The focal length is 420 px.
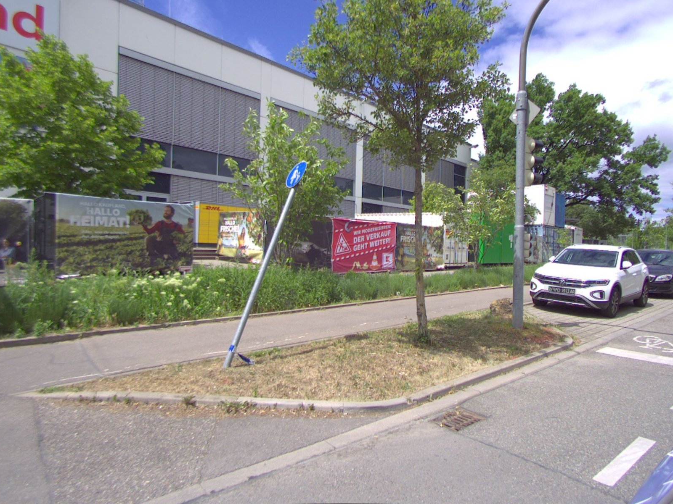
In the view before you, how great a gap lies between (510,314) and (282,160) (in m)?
5.51

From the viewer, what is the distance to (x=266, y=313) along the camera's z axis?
7679 mm

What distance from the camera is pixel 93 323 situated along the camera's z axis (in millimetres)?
6033

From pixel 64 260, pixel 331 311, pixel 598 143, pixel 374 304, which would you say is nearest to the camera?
pixel 331 311

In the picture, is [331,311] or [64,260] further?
[64,260]

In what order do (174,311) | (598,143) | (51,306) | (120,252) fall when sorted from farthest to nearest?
(598,143) → (120,252) → (174,311) → (51,306)

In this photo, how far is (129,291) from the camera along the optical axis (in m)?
6.82

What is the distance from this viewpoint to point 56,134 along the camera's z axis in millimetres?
10470

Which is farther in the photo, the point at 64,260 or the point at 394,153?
the point at 64,260

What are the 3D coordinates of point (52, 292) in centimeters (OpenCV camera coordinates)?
(-403, 55, 602)

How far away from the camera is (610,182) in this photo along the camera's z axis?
35474 millimetres

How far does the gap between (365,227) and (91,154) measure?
9.43 meters

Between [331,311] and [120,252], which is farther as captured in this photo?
[120,252]

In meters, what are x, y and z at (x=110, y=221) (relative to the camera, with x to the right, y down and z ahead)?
(-5.81, -0.75, 10.86)

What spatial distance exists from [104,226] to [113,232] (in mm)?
277

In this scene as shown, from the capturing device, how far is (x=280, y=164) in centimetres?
1020

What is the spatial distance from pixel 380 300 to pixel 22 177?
10.00 meters

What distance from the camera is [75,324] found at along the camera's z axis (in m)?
6.11

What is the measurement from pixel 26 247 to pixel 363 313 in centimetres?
794

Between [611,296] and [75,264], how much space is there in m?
12.4

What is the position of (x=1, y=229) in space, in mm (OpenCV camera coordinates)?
(-7480, -485, 9483)

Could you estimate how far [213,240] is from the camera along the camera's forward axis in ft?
66.9

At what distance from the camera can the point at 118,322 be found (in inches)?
249
